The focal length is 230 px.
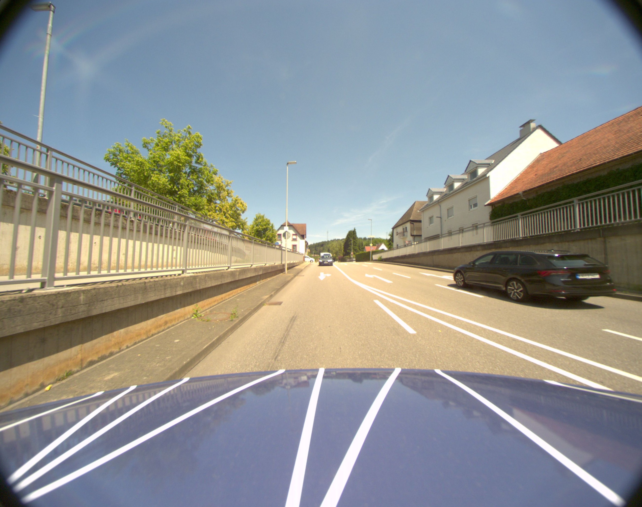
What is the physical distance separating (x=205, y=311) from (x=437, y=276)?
13097 millimetres

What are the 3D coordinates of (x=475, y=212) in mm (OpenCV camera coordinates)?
(16014, -4509, 23538)

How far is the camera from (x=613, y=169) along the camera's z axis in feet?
41.9

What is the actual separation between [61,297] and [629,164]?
22606 millimetres

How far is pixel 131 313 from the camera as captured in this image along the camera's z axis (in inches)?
132

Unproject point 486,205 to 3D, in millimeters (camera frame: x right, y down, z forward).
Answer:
(15467, -4728, 21213)

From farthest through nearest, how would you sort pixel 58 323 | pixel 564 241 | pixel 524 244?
pixel 524 244, pixel 564 241, pixel 58 323

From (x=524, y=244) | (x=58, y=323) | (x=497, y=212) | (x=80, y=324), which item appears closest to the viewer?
(x=58, y=323)

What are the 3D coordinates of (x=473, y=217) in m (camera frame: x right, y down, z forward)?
(16.01, -4.10, 23.81)

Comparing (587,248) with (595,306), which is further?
(587,248)

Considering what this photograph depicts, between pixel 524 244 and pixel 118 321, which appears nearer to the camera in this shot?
pixel 118 321

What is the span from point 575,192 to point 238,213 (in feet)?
99.8

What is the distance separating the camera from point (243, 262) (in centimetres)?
869

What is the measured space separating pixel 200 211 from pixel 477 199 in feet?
87.3

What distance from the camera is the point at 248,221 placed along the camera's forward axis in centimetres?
2858

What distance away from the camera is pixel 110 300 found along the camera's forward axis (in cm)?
302

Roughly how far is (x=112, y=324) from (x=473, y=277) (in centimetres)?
1003

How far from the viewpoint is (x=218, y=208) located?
2447 cm

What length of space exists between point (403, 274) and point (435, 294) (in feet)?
25.8

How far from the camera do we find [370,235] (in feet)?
143

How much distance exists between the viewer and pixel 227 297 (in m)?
6.88

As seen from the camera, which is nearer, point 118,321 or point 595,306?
point 118,321

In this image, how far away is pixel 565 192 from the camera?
48.7 feet
